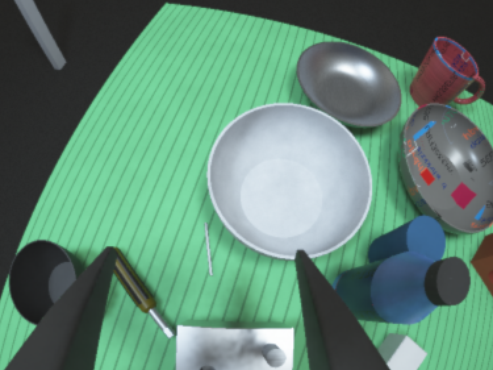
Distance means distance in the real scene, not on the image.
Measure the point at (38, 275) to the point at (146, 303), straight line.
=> 13.2 cm
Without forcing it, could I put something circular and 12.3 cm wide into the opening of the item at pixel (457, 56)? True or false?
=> False
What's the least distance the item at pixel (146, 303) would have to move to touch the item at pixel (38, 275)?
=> 2.3 cm
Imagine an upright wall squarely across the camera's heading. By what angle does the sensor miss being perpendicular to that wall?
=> 22°
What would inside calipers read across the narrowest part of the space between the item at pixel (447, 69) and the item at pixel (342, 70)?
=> 4.6 cm
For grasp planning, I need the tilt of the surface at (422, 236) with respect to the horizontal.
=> 0°
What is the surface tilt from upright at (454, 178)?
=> 88°
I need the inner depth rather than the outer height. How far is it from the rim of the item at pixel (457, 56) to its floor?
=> 9.4 cm
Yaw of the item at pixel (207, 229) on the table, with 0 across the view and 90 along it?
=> 82°
